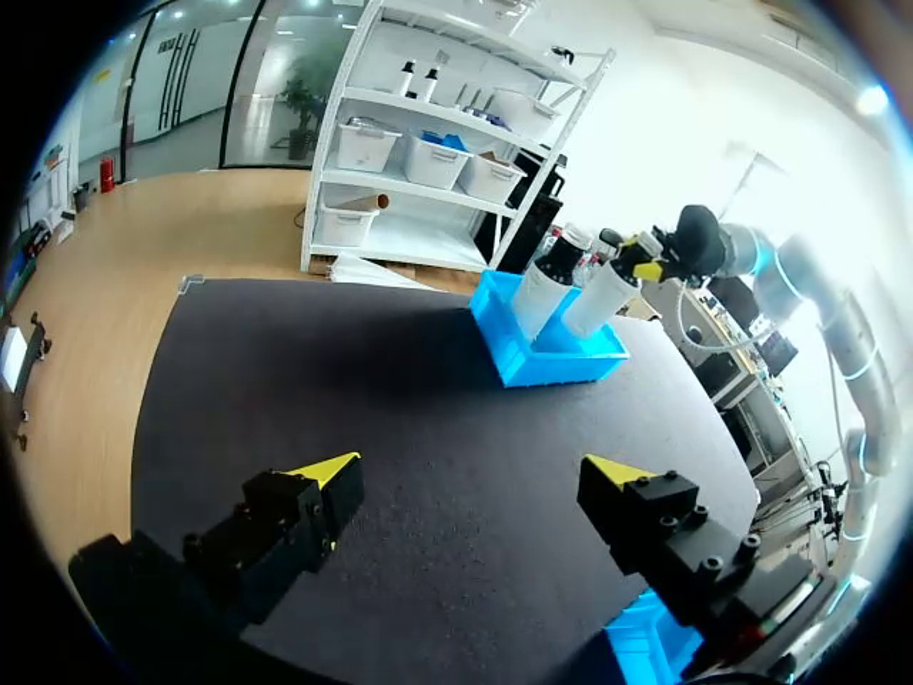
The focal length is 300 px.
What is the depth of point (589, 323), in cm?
44.2
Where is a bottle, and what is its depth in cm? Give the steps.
Position in the image: (547, 284)
Opposite edges: (530, 267), (567, 293)
Span in the image = √((567 - 530)² + (293 - 267)²) = 45 px
Physical span ≈ 6.0 cm
Depth = focal length · physical span / span in the image = 300 · 6.0 / 45 = 40.0 cm
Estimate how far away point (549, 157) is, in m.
1.309
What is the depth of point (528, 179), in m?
1.519
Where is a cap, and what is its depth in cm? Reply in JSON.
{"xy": [572, 234], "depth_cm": 34.2}
